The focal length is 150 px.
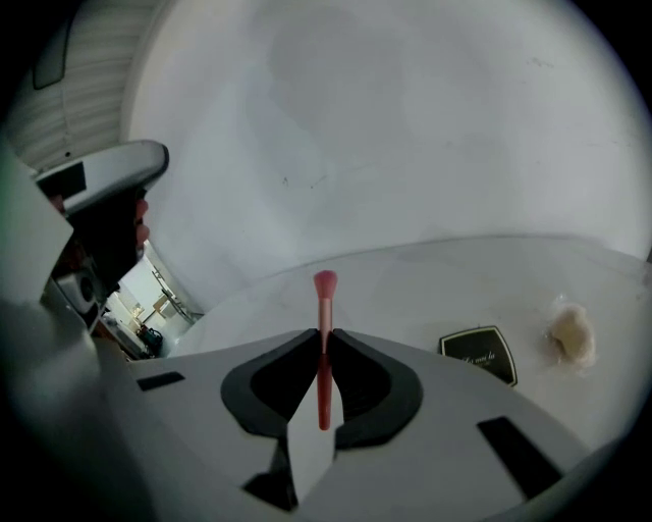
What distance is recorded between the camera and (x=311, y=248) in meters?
0.412

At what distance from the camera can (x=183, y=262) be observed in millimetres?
995

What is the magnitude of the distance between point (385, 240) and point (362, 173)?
0.483 ft

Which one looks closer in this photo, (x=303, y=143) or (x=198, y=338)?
(x=303, y=143)

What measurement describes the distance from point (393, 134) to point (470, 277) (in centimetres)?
25.7

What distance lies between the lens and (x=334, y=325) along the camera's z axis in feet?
0.719

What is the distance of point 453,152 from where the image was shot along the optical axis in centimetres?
17.9

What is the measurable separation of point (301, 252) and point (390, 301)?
28.6 cm

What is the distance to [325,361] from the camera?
99mm

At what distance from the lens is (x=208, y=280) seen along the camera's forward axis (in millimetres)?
932

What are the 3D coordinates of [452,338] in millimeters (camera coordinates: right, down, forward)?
(128, 84, 121)

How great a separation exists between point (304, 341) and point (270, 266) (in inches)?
18.81

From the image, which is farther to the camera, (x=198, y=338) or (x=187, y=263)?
(x=187, y=263)

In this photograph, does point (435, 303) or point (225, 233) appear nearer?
point (435, 303)

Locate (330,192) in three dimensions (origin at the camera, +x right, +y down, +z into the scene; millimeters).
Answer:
(7, -133, 303)

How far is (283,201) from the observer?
0.355m

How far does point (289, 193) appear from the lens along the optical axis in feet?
1.106
